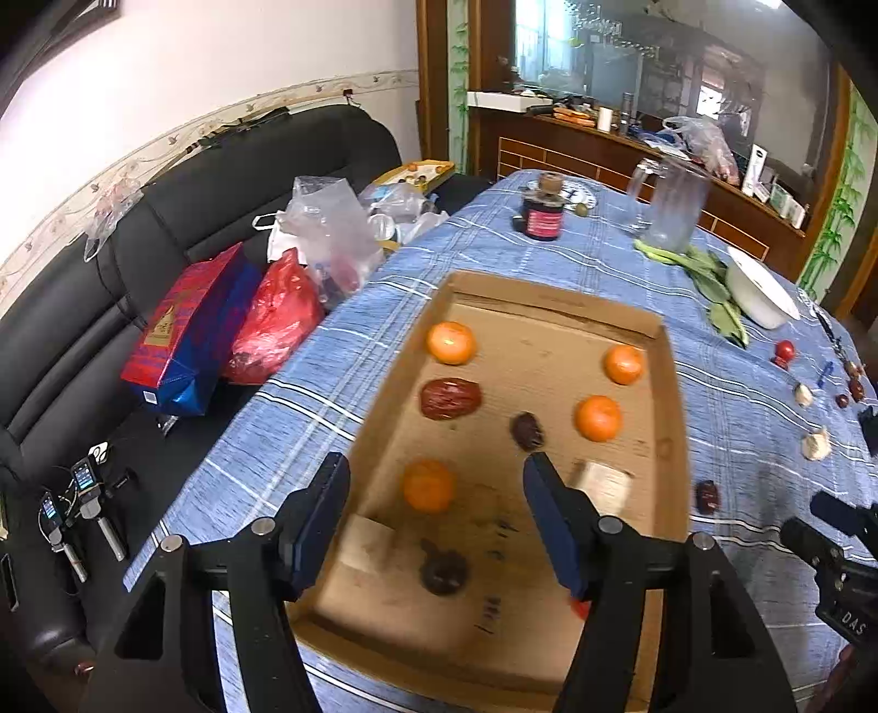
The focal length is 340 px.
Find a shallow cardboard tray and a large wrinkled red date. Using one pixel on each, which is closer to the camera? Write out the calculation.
Shallow cardboard tray: pixel (495, 644), depth ≈ 14.0 cm
Large wrinkled red date: pixel (446, 399), depth ≈ 22.5 cm
Depths: 14.0 < 22.5
Closer to the camera: shallow cardboard tray
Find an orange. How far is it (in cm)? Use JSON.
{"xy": [596, 417], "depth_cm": 20.9}
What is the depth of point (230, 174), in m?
0.715
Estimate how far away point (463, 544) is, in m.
0.180
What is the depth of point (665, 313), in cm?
31.0
